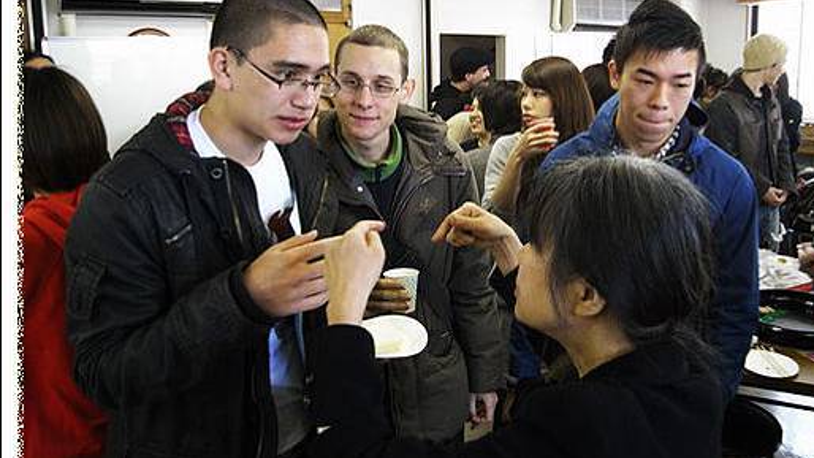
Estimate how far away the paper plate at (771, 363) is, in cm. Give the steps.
Edge pixels: (746, 357), (799, 372)
Real size ≈ 15.9 cm
Size in pixels = √((799 − 746)² + (372 − 357)²) = 55 px
Focal length ≈ 630 px
Distance from the camera = focal length × real size ÷ size in pixels = 630 × 15.9 ÷ 55 = 182.1 cm
